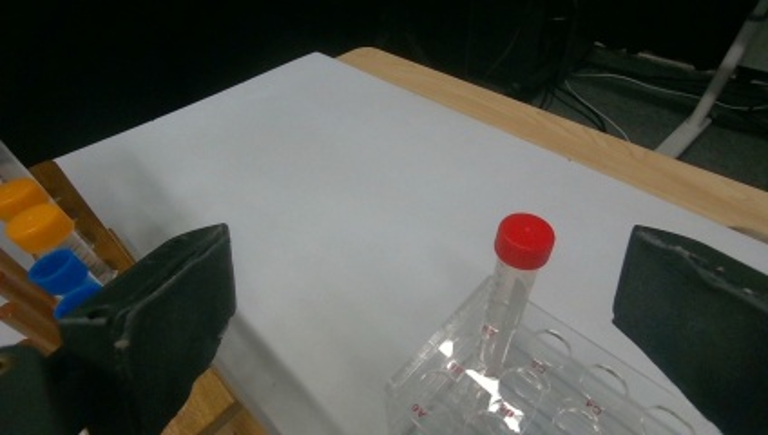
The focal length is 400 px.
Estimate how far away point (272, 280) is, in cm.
29.5
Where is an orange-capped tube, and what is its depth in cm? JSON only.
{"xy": [40, 229], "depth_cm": 16.4}
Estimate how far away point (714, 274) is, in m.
0.06
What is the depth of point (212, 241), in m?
0.08
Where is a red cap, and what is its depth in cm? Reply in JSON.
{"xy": [526, 232], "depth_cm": 14.6}
